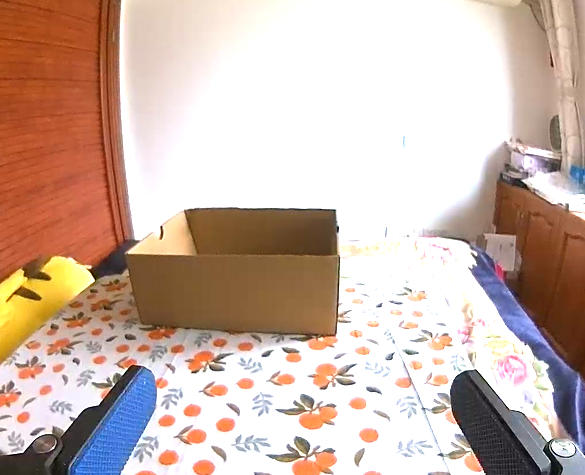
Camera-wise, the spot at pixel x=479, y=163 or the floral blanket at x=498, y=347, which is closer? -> floral blanket at x=498, y=347
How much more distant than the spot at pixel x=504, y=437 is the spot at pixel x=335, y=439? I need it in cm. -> 24.3
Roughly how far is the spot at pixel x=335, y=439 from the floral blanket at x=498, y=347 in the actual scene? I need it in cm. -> 70.8
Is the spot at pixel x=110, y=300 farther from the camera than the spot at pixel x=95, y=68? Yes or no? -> no
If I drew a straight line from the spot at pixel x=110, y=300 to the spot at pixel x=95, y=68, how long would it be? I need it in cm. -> 102.9
